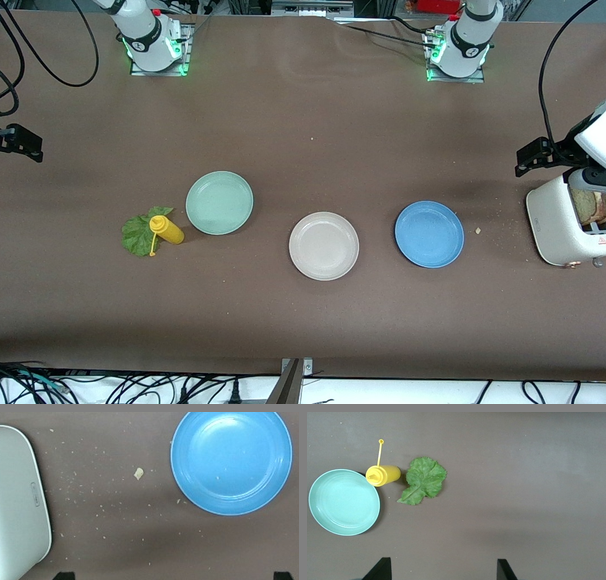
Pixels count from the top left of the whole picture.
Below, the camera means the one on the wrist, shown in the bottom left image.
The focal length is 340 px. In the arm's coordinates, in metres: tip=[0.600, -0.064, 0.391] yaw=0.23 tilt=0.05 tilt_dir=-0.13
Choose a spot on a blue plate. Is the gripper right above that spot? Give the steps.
Blue plate: at (231, 453)
Spot straight below the gripper: (180, 466)
Error right in the image ≈ 0.085 m
Error up in the image ≈ 0.017 m
Image right, in the arm's axes = (cos(yaw), sin(yaw)) = (cos(0.23), sin(0.23)) = (0.974, 0.228)
Image up, in the arm's axes = (-sin(yaw), cos(yaw)) = (-0.228, 0.974)
Move = error right · image right + error up · image up = 0.085 · (0.974, 0.228) + 0.017 · (-0.228, 0.974) = (0.079, 0.036) m
Goal = tip + move = (0.600, -0.064) + (0.079, 0.036) = (0.679, -0.028) m
Length of the move = √(0.079² + 0.036²) = 0.087 m
Lined up (within 0.02 m)? 0.087 ≥ 0.02, so no
